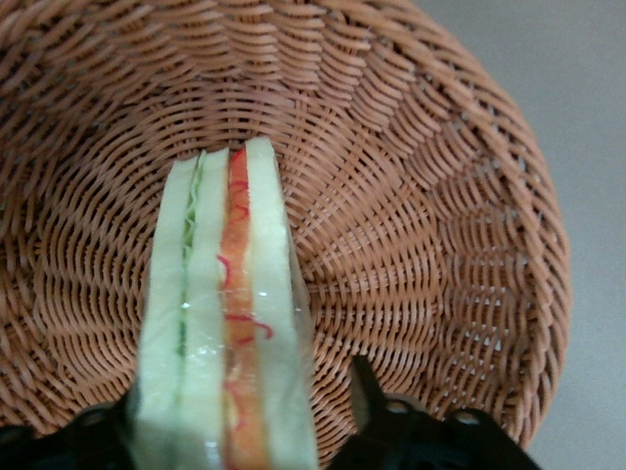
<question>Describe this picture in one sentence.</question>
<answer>A plastic-wrapped sandwich with green and orange-red fillings is between dark gripper fingers over a round brown wicker basket on a grey surface.</answer>
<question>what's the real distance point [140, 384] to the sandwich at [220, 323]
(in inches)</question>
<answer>Around 1.2 in, point to point.</answer>
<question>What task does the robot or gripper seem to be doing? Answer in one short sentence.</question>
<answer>It seems to be picking up or putting down a wrapped sandwich at a wicker basket.</answer>
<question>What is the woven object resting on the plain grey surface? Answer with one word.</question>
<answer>Basket</answer>
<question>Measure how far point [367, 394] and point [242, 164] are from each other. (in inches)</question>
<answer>Just about 3.9 in.</answer>
